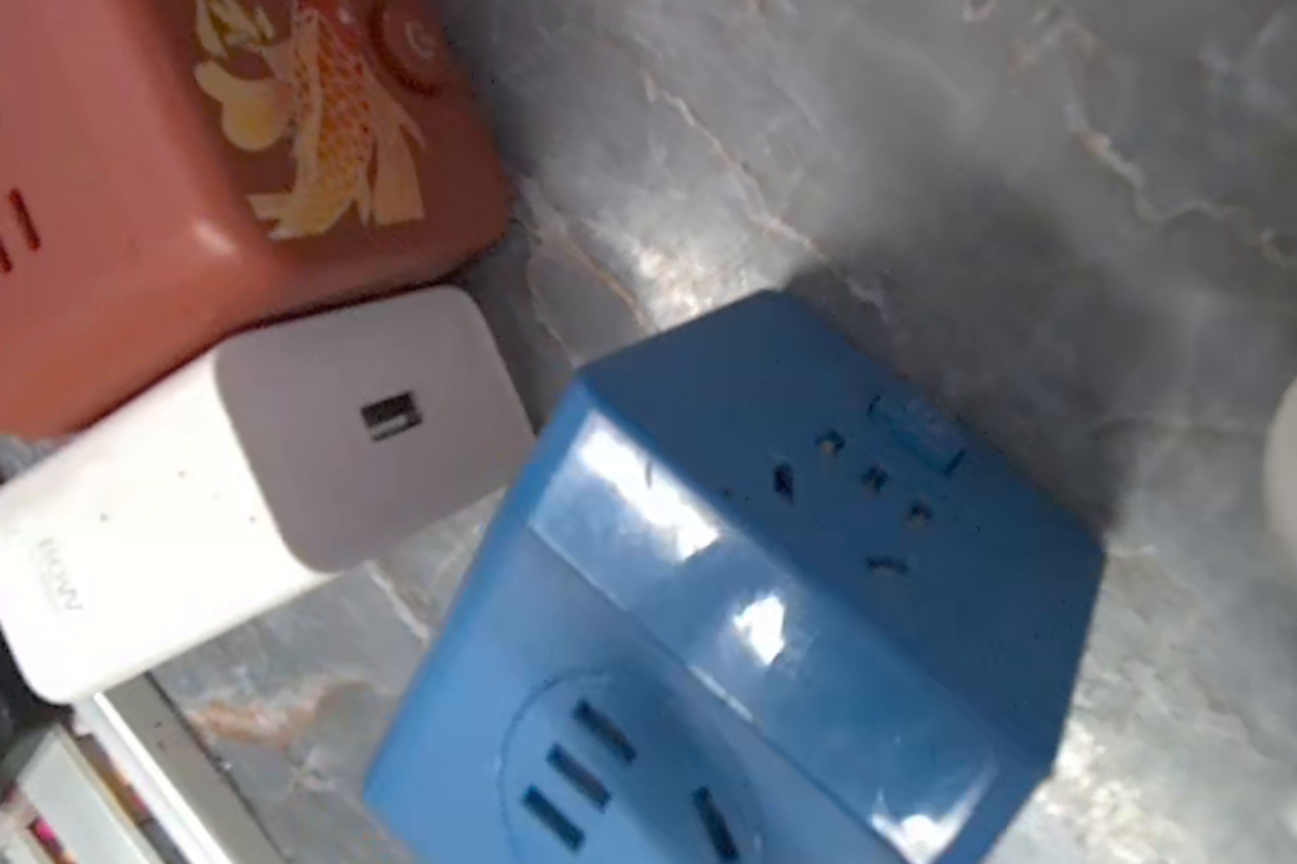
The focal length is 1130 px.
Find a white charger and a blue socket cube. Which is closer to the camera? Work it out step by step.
White charger: pixel (346, 423), depth ≈ 15.2 cm
Blue socket cube: pixel (715, 752), depth ≈ 11.2 cm
Depths: 11.2 < 15.2
Closer to the camera: blue socket cube
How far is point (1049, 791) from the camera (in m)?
0.16
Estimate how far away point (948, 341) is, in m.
0.16
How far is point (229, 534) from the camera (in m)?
0.14
